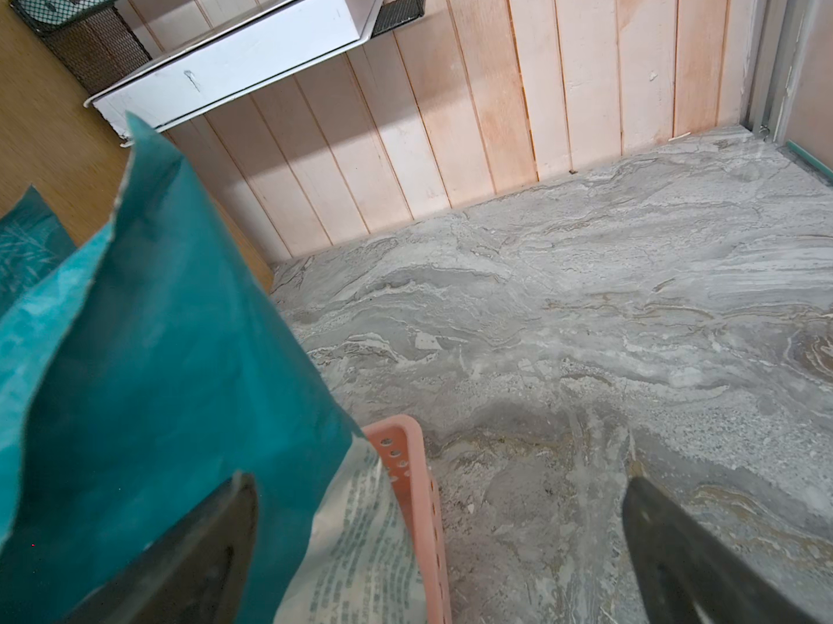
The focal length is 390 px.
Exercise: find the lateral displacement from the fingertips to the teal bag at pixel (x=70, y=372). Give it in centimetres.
7.3 to the left

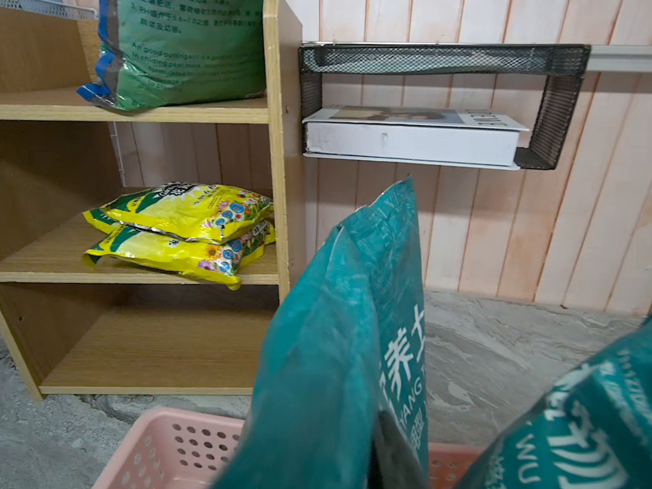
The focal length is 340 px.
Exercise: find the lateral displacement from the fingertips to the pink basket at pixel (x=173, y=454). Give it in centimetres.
15.2 to the left

